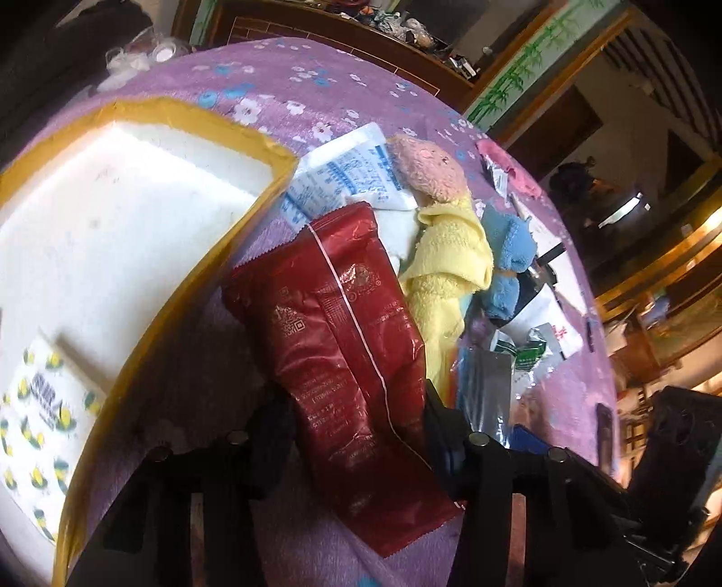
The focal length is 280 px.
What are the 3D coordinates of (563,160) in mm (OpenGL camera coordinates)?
(3265, 2385, -2971)

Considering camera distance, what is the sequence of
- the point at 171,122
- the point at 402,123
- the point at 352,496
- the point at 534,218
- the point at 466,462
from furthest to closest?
the point at 534,218 → the point at 402,123 → the point at 171,122 → the point at 352,496 → the point at 466,462

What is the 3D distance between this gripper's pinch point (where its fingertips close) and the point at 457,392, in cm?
6.2

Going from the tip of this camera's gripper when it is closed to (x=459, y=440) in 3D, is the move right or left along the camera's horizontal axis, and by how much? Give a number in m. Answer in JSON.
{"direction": "right", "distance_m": 0.033}

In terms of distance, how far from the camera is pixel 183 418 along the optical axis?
96 mm

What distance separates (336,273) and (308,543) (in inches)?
4.88

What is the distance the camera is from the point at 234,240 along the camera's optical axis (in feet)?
0.334

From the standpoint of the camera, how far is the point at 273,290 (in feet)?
0.353

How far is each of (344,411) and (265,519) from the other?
0.064 metres

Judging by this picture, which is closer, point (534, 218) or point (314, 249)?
point (314, 249)

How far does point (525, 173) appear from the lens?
55.8 centimetres

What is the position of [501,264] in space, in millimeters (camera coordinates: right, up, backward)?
(97, 31, -167)

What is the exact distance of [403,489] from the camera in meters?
0.097

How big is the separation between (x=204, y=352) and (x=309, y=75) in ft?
1.377

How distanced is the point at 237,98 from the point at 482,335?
0.938 feet

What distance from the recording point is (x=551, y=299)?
0.180 metres

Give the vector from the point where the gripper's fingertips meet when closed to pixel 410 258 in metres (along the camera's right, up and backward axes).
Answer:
(0.031, 0.065, -0.027)

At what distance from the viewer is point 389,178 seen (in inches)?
6.15

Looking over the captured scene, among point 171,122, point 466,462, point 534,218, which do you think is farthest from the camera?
point 534,218

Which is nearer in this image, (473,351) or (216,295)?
(216,295)

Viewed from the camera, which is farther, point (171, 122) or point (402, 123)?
point (402, 123)

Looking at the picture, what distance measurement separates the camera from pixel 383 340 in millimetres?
115

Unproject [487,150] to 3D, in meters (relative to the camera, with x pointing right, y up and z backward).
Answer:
(0.282, 0.348, -0.478)

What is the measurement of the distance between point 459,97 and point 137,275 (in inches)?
51.02

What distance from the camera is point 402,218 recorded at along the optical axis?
0.164 m

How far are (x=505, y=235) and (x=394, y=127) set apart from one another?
256 mm

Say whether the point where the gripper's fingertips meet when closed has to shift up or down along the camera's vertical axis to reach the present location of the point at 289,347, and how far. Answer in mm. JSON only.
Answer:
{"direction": "up", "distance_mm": 21}
